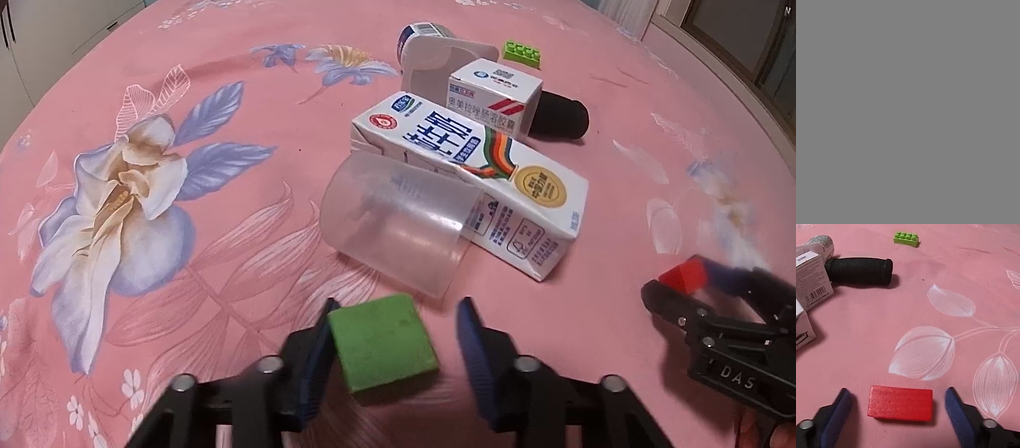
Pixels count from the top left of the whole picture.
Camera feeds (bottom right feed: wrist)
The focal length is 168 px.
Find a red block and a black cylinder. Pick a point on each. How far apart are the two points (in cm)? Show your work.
Red block: at (900, 406), depth: about 9.5 cm
Black cylinder: at (860, 270), depth: about 17.6 cm
Offset in the image plane: about 13.3 cm
Depth offset = 17.6 - 9.5 = 8.1 cm
Straight-line distance = sqrt(offset in the image plane^2 + depth offset^2) = sqrt(13.3^2 + 8.1^2) = 15.6 cm
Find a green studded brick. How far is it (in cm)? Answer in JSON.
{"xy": [907, 238], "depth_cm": 24.9}
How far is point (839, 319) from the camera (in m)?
0.162
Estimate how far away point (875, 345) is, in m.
0.140
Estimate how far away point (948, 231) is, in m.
0.296
